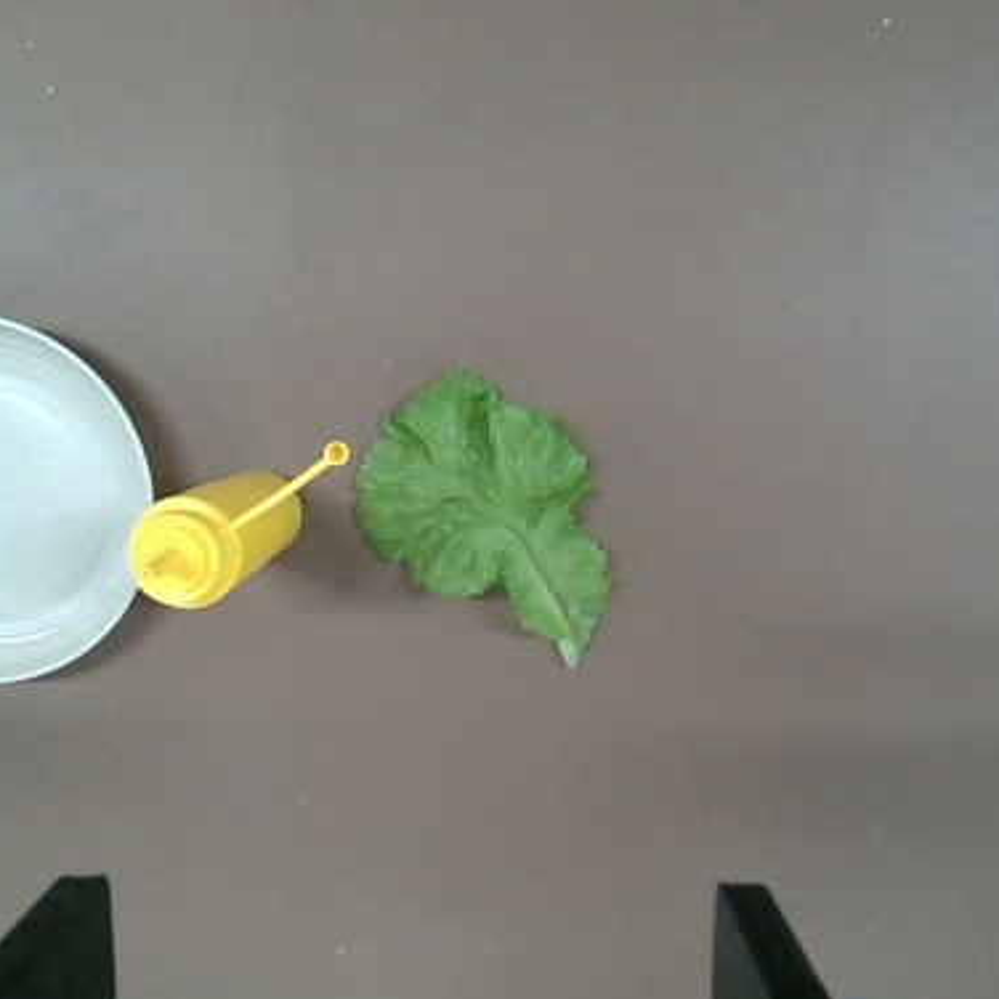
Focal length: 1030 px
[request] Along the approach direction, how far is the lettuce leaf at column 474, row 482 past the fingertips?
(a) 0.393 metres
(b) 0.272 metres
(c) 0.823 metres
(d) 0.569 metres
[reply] a
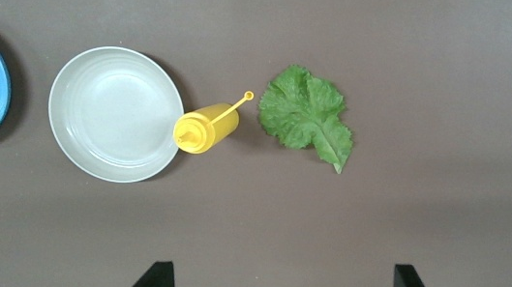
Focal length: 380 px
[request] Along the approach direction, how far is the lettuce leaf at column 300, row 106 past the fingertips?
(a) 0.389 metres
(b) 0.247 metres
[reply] a
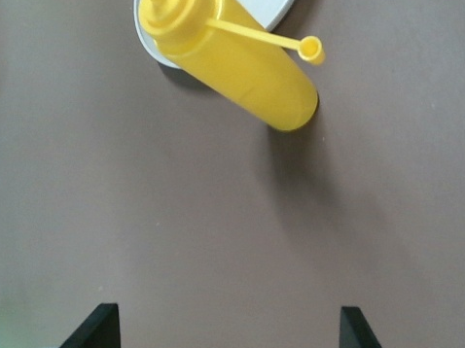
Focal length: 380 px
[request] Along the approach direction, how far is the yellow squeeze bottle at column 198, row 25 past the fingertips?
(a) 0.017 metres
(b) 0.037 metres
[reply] b
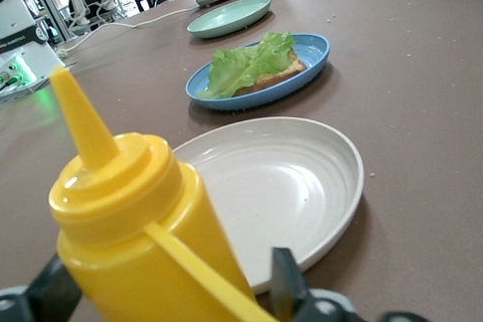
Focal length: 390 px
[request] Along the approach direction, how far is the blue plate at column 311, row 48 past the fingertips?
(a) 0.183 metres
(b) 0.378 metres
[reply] b
